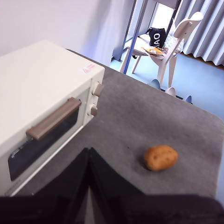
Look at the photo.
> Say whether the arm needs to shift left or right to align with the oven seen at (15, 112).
left
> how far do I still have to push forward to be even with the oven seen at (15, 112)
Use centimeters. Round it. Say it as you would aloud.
twenty-five centimetres
